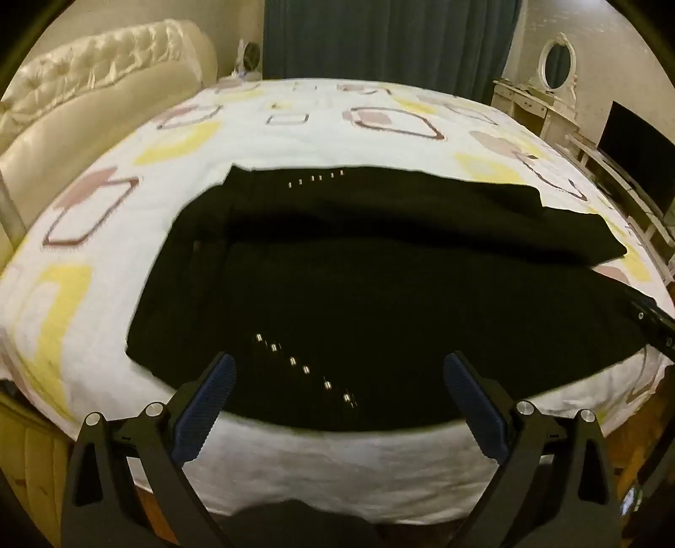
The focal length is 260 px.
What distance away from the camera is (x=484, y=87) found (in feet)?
6.95

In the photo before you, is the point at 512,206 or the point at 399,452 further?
the point at 512,206

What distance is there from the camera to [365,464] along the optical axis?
15.0cm

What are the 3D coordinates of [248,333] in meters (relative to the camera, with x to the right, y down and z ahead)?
(-0.078, 0.044, 0.209)

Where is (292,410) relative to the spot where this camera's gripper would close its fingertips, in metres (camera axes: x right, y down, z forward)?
(-0.035, 0.061, 0.043)

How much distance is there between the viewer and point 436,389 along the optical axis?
7.41 inches

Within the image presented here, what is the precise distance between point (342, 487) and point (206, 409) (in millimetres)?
122

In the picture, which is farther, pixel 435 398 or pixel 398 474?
pixel 435 398

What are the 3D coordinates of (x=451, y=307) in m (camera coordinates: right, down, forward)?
(0.109, 0.025, 0.239)

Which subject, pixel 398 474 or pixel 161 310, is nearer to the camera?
pixel 398 474

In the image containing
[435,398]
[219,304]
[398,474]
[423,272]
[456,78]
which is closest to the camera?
[398,474]

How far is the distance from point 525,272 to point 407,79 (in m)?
3.01

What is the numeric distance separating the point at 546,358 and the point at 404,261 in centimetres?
19.6

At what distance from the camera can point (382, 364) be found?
0.659 feet

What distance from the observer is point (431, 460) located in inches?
5.94

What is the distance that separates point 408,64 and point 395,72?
0.19 metres

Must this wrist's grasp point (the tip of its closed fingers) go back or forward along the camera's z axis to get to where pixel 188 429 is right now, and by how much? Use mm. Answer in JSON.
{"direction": "back", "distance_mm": 67}

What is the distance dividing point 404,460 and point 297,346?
4.91 inches

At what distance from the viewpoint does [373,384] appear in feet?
0.62

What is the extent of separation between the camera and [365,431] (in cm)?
16.7

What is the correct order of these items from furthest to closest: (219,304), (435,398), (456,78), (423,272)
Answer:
(456,78) → (423,272) → (219,304) → (435,398)

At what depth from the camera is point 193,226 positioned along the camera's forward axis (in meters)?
0.26

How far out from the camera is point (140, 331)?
7.52 inches

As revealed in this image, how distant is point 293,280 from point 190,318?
10.7cm

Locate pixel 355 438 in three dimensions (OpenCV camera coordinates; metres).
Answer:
(0.011, 0.114, 0.164)

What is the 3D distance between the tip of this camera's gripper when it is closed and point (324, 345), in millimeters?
80

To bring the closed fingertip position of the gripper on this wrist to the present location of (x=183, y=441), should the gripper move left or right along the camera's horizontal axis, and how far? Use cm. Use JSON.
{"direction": "left", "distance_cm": 4.9}
